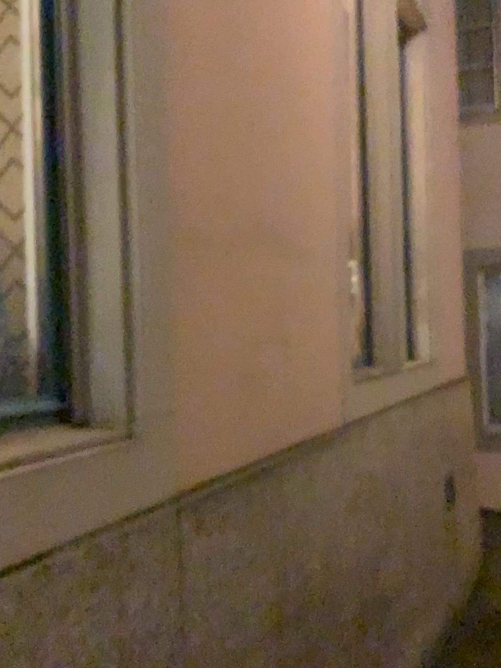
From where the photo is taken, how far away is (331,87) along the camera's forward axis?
3.05m

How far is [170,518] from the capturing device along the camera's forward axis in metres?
1.70

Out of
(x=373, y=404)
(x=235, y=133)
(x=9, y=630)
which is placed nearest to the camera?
(x=9, y=630)

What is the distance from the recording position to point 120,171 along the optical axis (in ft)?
5.29

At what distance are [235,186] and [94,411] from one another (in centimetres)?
80

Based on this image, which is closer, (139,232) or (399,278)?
(139,232)

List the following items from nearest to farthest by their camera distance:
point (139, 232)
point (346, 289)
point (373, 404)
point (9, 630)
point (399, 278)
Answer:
point (9, 630) < point (139, 232) < point (346, 289) < point (373, 404) < point (399, 278)

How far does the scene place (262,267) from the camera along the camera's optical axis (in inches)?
90.8

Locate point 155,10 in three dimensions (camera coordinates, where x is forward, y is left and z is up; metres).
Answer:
(1.69, 0.20, 0.67)

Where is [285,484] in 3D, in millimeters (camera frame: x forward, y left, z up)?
(2344, -98, -427)

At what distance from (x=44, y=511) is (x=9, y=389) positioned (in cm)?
30

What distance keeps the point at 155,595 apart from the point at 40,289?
63 cm

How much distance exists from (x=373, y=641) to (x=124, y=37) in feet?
7.91

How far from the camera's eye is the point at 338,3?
319cm

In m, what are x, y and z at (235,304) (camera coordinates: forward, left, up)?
(2.11, 0.04, 0.07)

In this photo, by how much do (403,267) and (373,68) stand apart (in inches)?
39.6

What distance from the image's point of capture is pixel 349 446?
9.82 ft

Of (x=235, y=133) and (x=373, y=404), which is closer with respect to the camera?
(x=235, y=133)

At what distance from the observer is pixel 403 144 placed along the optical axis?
428 cm

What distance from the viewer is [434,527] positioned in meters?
4.70

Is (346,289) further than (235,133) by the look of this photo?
Yes

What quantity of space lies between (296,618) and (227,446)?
645 mm

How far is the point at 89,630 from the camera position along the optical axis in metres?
1.39
